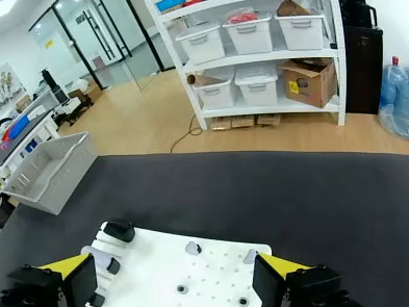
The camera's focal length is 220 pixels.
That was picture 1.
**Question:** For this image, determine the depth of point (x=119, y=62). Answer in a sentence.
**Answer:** The distance between the lens and point (x=119, y=62) is 3.74 m.

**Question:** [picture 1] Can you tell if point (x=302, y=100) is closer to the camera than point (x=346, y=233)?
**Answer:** no

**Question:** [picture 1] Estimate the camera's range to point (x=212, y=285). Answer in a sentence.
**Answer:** In camera coordinates, point (x=212, y=285) has a depth of 0.24 m.

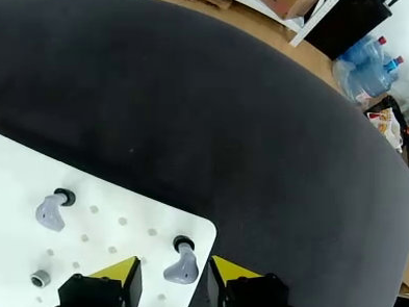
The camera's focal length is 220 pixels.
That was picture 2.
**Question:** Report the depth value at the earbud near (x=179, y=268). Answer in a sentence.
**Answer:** The earbud near (x=179, y=268) has a depth from the camera of 0.09 m.

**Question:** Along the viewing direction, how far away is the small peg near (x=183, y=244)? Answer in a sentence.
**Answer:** The distance between the lens and the small peg near (x=183, y=244) is 0.12 m.

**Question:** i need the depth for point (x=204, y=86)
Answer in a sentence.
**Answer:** Point (x=204, y=86) is at a depth of 0.17 m.

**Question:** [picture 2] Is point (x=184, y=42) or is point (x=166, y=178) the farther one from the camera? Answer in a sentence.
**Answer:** Out of point (x=184, y=42) and point (x=166, y=178), the one further from the camera is point (x=184, y=42).

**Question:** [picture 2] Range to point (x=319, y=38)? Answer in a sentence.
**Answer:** Measured from the camera, point (x=319, y=38) is 1.28 m away.

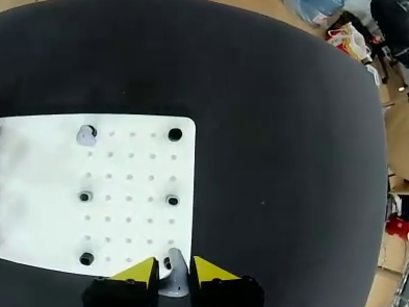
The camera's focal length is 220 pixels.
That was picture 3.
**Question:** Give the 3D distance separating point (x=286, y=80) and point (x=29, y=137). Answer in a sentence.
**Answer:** Going straight from point (x=286, y=80) to point (x=29, y=137) covers 0.30 m.

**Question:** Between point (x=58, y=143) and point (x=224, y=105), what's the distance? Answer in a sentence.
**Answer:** From point (x=58, y=143) to point (x=224, y=105) it is 0.17 m.

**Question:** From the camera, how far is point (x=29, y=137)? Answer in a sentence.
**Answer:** The z-distance from the camera to point (x=29, y=137) is 0.17 m.

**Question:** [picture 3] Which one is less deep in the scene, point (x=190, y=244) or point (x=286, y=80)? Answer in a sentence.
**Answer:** In the depth comparison of point (x=190, y=244) and point (x=286, y=80), the closer one is point (x=190, y=244).

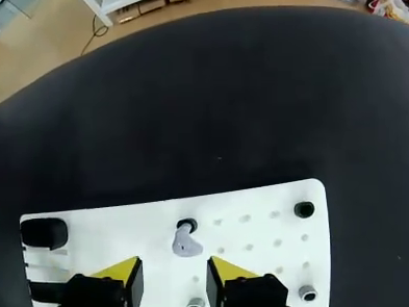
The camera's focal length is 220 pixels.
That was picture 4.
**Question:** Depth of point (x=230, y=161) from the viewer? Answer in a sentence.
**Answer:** From the viewpoint of this photo, point (x=230, y=161) is 0.16 m away.

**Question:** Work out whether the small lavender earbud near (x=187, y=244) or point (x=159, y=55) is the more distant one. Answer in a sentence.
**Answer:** Of the two, the small lavender earbud near (x=187, y=244) and point (x=159, y=55), the farther is point (x=159, y=55).

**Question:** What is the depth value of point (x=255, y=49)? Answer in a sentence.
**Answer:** Point (x=255, y=49) lies at roughly 0.18 m from the camera.

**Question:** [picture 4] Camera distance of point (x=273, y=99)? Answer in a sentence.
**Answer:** The camera is separated from point (x=273, y=99) by 0.16 m.

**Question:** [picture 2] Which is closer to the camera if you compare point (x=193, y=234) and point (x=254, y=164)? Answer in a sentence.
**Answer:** In the depth comparison of point (x=193, y=234) and point (x=254, y=164), the closer one is point (x=193, y=234).

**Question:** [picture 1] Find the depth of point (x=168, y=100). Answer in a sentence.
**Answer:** Seen from the camera, point (x=168, y=100) lies at a depth of 2.63 m.

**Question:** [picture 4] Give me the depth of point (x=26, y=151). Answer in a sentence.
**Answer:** The camera sees point (x=26, y=151) at a depth of 0.21 m.

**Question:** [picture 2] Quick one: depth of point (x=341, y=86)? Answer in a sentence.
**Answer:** Point (x=341, y=86) sits 1.32 m from the camera.

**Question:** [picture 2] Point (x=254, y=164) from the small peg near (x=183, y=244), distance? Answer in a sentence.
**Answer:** Taking depth into account, point (x=254, y=164) and the small peg near (x=183, y=244) are 0.08 m apart.

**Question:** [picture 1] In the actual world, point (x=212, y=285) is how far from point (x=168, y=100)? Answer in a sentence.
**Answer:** A straight line from point (x=212, y=285) to point (x=168, y=100) would be 2.57 m long.

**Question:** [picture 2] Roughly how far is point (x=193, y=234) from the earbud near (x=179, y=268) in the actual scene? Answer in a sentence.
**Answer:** Measured in 3D, the distance from point (x=193, y=234) to the earbud near (x=179, y=268) is 0.04 m.

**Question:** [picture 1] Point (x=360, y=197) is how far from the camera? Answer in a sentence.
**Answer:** The camera is separated from point (x=360, y=197) by 0.26 m.

